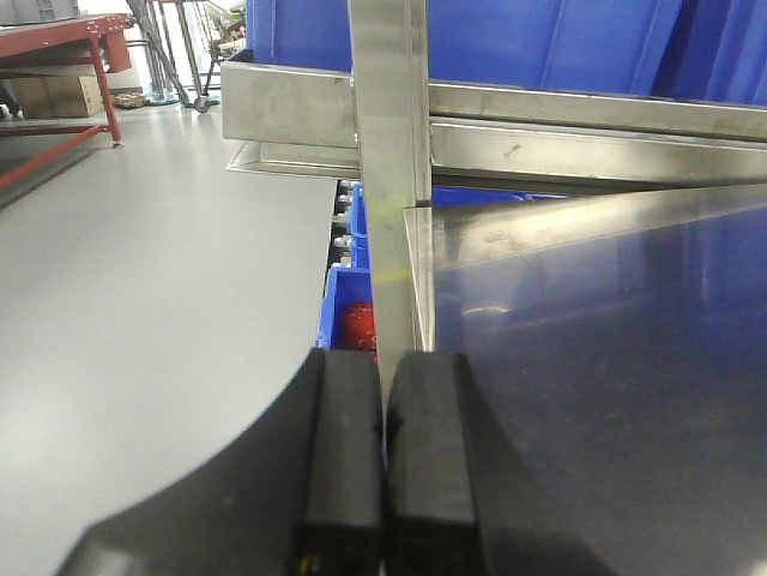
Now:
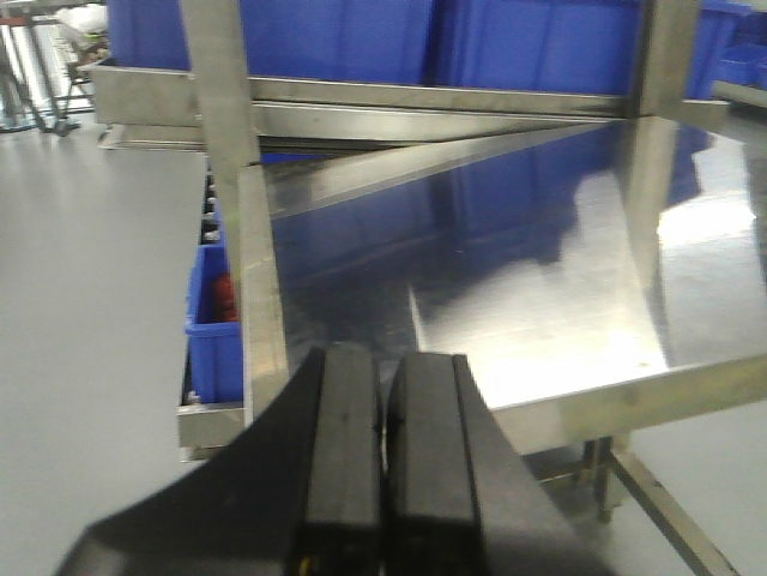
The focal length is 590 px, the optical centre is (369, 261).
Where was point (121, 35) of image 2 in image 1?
[261, 22]
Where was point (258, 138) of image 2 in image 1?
[431, 169]
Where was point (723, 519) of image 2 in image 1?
out of view
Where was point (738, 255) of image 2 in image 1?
out of view
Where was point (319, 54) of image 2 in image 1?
[518, 49]
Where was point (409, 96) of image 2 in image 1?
[650, 114]
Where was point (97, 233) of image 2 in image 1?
[225, 218]
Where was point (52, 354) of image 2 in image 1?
[170, 349]
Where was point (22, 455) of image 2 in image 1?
[129, 465]
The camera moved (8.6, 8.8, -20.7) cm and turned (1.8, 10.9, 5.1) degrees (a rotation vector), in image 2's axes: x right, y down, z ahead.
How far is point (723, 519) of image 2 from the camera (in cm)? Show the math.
Match in image 1: out of view, so can't triangulate
Depth ≈ 112.1 cm
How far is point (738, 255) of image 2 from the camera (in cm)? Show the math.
Match in image 1: out of view, so can't triangulate
Depth ≈ 46.8 cm
